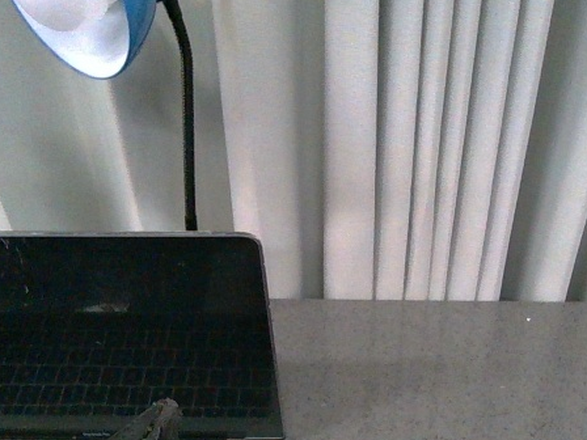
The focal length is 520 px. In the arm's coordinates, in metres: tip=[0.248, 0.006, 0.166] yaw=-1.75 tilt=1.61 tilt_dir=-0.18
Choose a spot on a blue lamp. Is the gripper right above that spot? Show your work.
Blue lamp: pixel (87, 24)
Going straight down, the gripper lands: below the image
Offset right in the image ~ -0.179 m
Offset up in the image ~ 0.312 m
Image right, in the arm's axes = (cos(yaw), sin(yaw)) = (cos(-1.75), sin(-1.75)) = (-0.178, -0.984)
Image up, in the arm's axes = (-sin(yaw), cos(yaw)) = (0.984, -0.178)
Move = offset right * image right + offset up * image up = -0.179 * (-0.178, -0.984) + 0.312 * (0.984, -0.178) = (0.339, 0.121) m
Target = tip + move = (0.248, 0.006) + (0.339, 0.121) = (0.587, 0.127) m
Length of the move = sqrt(0.339**2 + 0.121**2) = 0.360 m
Lined up (within 0.02 m)? 0.360 >= 0.02, so no
